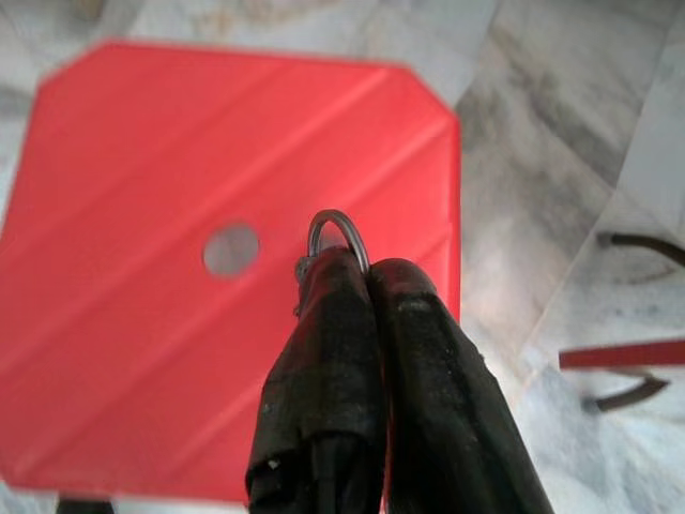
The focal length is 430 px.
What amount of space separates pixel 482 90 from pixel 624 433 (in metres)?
0.614

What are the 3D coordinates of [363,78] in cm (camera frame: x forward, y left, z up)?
(26.7, -1.7, 10.9)

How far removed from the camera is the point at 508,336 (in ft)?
2.217

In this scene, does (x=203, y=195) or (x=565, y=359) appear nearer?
(x=203, y=195)

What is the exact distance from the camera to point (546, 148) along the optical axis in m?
0.753

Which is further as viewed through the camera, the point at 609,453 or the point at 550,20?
the point at 550,20

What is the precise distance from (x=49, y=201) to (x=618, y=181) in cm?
83.4

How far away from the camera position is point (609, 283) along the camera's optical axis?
2.300 feet

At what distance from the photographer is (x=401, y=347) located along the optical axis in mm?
62

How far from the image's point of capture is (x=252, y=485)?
5.9cm

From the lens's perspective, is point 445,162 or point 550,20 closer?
point 445,162

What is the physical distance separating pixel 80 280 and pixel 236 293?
85 mm

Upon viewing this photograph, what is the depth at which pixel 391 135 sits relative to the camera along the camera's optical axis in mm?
259

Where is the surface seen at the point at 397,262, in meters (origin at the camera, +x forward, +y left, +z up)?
(0.087, -0.012, -0.002)

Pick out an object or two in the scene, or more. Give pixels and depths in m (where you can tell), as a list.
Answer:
- red stool [161, 277]: 0.233 m
- key ring [340, 224]

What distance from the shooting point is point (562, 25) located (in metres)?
0.828

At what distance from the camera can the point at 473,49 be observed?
796 millimetres

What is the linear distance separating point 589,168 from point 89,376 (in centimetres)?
80.8
